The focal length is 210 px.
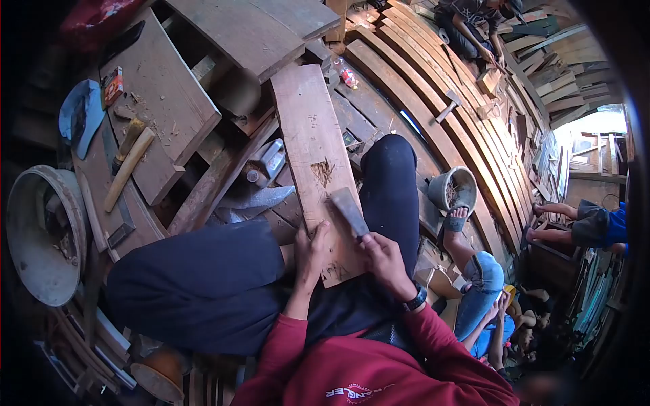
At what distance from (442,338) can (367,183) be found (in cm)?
38.3

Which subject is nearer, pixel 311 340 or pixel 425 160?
pixel 311 340

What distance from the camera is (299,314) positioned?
359 millimetres

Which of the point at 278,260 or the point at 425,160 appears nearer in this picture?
the point at 278,260

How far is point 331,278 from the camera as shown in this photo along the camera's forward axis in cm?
41.0

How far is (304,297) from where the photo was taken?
1.191 feet

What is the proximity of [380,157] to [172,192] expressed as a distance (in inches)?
37.91

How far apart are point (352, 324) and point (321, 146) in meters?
0.36

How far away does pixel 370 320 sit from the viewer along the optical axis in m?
0.39

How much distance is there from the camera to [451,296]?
0.65 m

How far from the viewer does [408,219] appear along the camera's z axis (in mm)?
428

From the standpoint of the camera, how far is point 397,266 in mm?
352

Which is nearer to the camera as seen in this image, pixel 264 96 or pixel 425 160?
pixel 264 96

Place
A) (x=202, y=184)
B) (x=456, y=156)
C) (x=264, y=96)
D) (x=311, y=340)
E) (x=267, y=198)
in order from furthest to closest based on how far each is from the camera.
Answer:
(x=456, y=156), (x=267, y=198), (x=202, y=184), (x=264, y=96), (x=311, y=340)

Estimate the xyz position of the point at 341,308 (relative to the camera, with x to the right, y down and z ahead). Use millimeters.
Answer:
(40, 209, 398)

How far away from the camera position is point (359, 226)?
1.267 feet

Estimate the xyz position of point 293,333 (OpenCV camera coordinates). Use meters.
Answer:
(-0.054, 0.237, 0.339)

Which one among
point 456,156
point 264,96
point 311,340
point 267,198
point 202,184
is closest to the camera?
point 311,340

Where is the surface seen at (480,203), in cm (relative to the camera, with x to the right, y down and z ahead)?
(103.8, -2.6, 107.9)

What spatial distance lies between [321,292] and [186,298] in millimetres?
271

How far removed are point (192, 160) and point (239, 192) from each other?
11.69 inches

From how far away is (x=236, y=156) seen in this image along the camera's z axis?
0.51m

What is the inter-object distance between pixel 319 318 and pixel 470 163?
1.21 m
